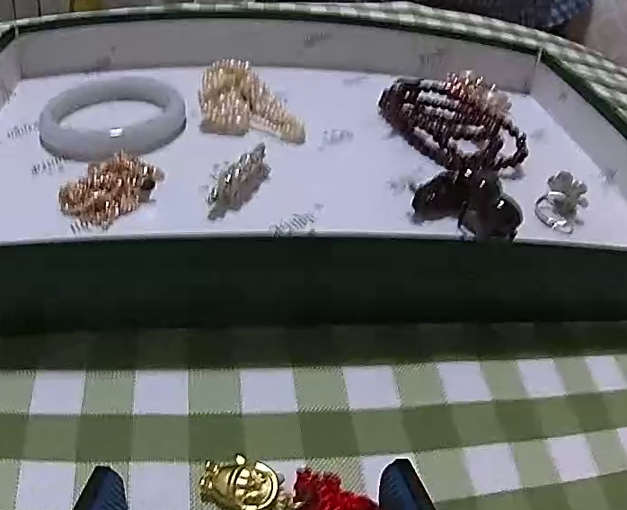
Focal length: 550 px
> Estimate the real-world distance between the spot at column 584, row 18 and the spot at column 174, row 187. Report lengths in centimeters. A rough figure will do. Tell me briefly.
178 cm or so.
> Estimate the real-world distance between the shallow green jewelry tray at column 292, row 287 and the spot at column 139, row 341. Report lengths in centimeters. A rough figure will do. Tell me briefly.
5 cm or so.
> Estimate the real-world distance between the spot at column 221, row 346 and the spot at column 16, row 121. Report lengths in centimeters. A rough figure will do. Tell me briefly.
18 cm or so.
> Estimate the real-world distance between the spot at column 98, row 79 and the spot at column 555, row 442. Report lengths in centimeters. A rough figure will do. Tell me briefly.
29 cm or so.
> How do the spot at column 555, row 442 and the spot at column 16, row 121 compare, which is closer to the camera? Tell me briefly.
I'd say the spot at column 555, row 442.
> Please compare the spot at column 139, row 341 and the spot at column 174, row 187 and say which is nearer to the camera. Tell me briefly.
The spot at column 139, row 341, it seems.
